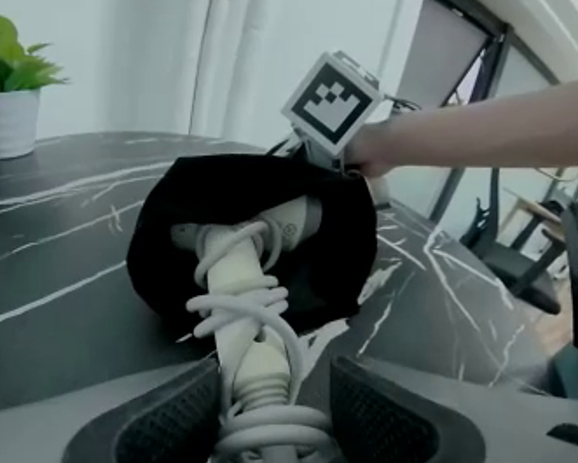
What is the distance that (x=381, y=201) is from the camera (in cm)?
28.0

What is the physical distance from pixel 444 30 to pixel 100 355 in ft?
6.390

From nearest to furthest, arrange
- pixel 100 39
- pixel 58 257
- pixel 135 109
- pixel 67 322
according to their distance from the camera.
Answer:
pixel 67 322, pixel 58 257, pixel 100 39, pixel 135 109

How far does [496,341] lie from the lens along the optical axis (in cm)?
20.8

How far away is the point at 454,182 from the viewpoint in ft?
5.623

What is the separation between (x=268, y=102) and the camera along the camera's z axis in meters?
0.935

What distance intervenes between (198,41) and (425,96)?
1.524 meters

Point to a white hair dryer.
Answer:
(252, 310)

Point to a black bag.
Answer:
(166,243)

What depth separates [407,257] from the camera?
1.009 feet

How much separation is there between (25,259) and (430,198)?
2.091 meters

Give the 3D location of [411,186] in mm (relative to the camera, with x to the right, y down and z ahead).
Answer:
(816, -302, 1683)

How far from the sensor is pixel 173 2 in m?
0.634

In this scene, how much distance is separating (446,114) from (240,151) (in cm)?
41.4

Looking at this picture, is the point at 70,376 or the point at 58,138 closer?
the point at 70,376

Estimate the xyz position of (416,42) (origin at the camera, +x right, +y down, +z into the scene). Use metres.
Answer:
(0.750, -1.082, 1.272)

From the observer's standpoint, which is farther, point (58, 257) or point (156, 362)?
point (58, 257)

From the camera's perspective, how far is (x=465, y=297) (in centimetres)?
26.1

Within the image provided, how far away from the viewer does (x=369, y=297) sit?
22.2 cm
